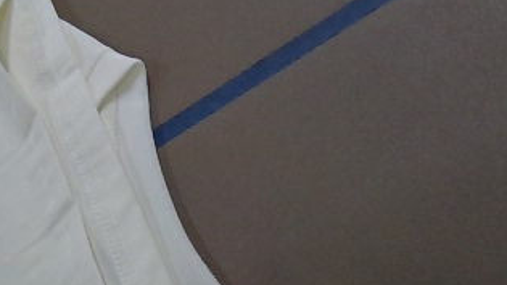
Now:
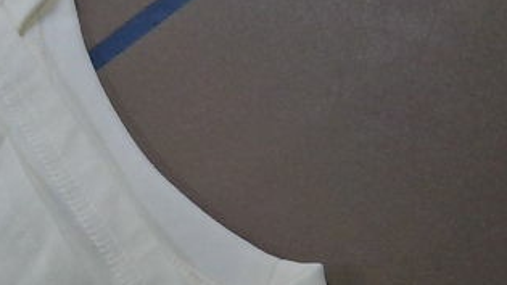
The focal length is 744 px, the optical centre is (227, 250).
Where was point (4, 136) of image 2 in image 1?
[74, 199]
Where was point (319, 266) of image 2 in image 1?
out of view
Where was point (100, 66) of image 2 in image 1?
[161, 145]
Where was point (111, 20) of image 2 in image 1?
[176, 103]
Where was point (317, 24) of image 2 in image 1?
[344, 134]
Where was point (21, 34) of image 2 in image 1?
[99, 110]
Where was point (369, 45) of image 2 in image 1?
[385, 160]
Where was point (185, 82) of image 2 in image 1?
[226, 171]
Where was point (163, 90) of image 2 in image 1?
[207, 176]
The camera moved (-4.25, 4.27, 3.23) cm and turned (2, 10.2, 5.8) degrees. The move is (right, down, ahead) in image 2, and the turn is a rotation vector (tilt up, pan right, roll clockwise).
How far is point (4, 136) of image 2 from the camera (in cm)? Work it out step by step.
In image 1: (74, 199)
Lens distortion: small
With the camera's turn undone = (74, 199) rotated by (-2, -10.2, -5.8) degrees = (-74, 246)
Shift in y = 246 - 136 = 110 px
Pixels from centre = 246 - 250 = -4 px
Depth = (focal length * move down - pixels from centre * move ahead) / shift = (744 * 4.27 - (-4) * 3.23) / 110 = (3176.88 - (-12.92)) / 110 = 3189.8 / 110 = 29.0 cm
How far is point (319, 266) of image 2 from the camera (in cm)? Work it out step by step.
In image 1: out of view, so can't triangulate
Depth: about 23.6 cm
